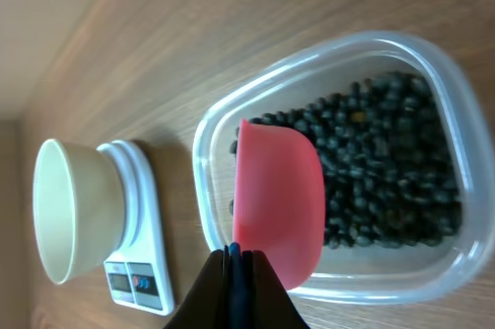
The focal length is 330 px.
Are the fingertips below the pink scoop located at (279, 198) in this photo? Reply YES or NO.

YES.

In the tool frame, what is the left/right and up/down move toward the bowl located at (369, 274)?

In the end effector's frame, pointing the fingers straight at the bowl located at (369, 274) calls for a shift of 8 cm to the right and 9 cm down.

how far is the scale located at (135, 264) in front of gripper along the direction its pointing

The gripper's remaining advance to be level with the scale located at (135, 264) is 24 cm.

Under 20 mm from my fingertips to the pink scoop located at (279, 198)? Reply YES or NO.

NO

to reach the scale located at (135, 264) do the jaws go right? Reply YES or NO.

NO

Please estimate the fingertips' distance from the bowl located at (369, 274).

Distance from the claw tips to the bowl located at (369, 274) is estimated at 15 cm.

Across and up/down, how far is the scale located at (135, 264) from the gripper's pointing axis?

The sideways and vertical offset from the gripper's axis to the scale located at (135, 264) is 13 cm to the left and 23 cm down.

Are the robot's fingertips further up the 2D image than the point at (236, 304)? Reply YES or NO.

YES.

